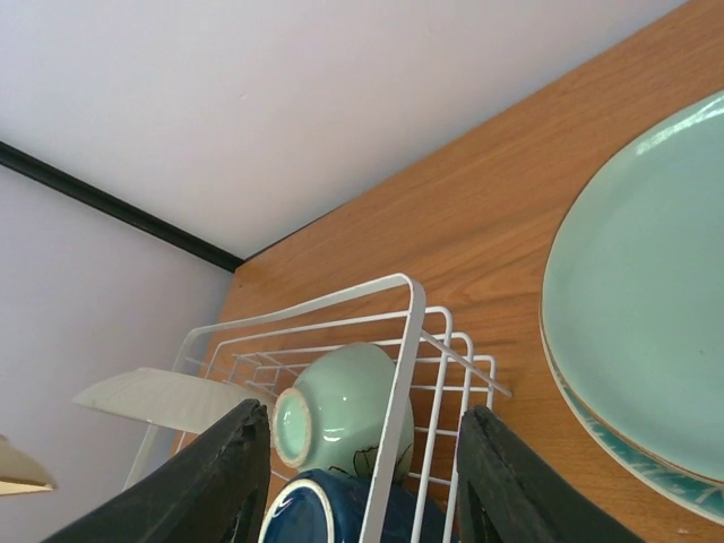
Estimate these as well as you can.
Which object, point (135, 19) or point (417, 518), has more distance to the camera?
Point (135, 19)
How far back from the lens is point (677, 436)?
0.194 m
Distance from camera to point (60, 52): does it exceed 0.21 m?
Yes
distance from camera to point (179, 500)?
0.054 m
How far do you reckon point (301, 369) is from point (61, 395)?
0.490 m
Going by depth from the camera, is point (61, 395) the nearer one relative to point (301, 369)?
No
